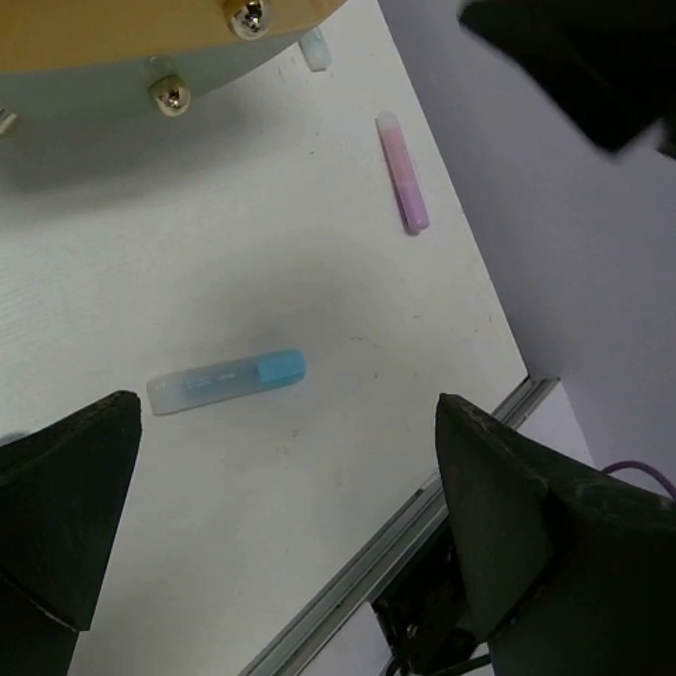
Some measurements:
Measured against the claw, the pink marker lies right.
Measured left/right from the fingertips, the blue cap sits 1.2 centimeters left.
